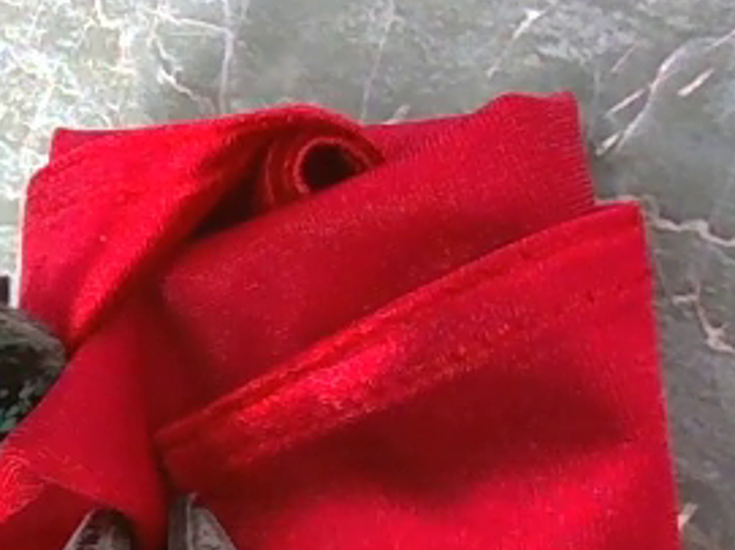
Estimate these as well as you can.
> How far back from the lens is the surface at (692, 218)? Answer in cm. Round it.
13 cm
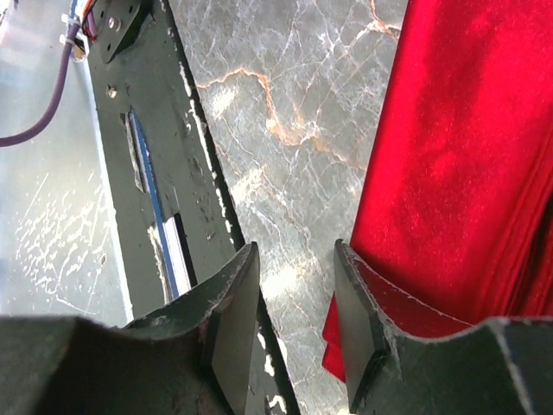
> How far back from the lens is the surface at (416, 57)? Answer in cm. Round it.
13 cm
